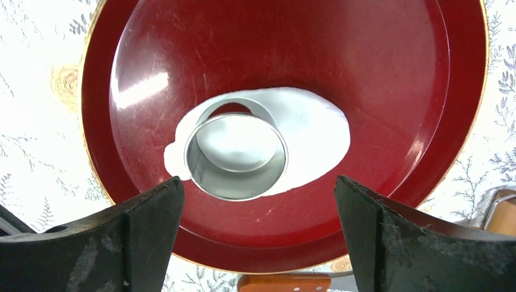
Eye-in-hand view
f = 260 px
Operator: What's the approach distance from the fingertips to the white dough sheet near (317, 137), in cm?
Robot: 5.6 centimeters
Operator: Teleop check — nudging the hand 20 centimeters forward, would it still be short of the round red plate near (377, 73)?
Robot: Nope
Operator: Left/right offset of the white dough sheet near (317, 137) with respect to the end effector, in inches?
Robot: Right: 1.8 inches
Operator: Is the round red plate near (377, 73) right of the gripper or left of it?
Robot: Right
